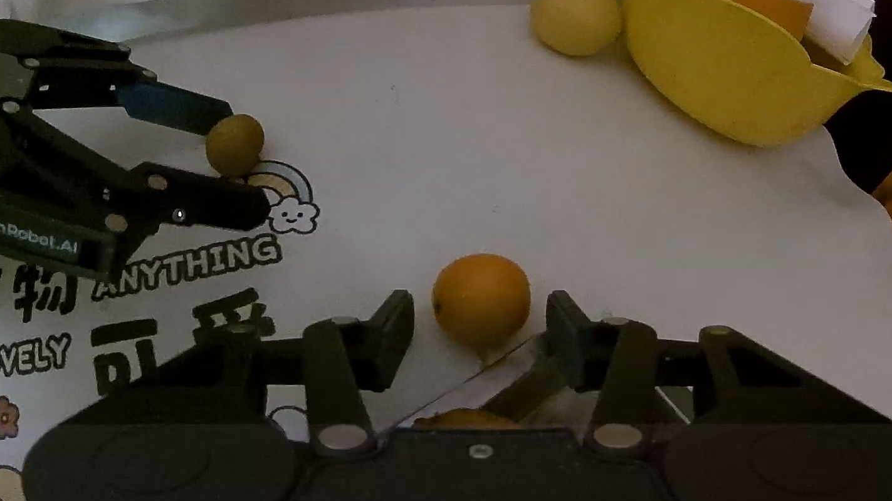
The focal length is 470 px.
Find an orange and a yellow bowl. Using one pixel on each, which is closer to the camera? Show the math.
Orange: at (481, 300), depth ≈ 15.4 cm
Yellow bowl: at (727, 71), depth ≈ 23.8 cm
Depths: 15.4 < 23.8
Closer: orange
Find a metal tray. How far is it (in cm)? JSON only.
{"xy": [520, 359], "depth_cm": 16.3}
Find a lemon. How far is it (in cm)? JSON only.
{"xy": [575, 15], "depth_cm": 28.4}
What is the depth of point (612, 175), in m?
0.246
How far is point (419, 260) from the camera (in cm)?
19.1
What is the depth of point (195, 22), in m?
0.247
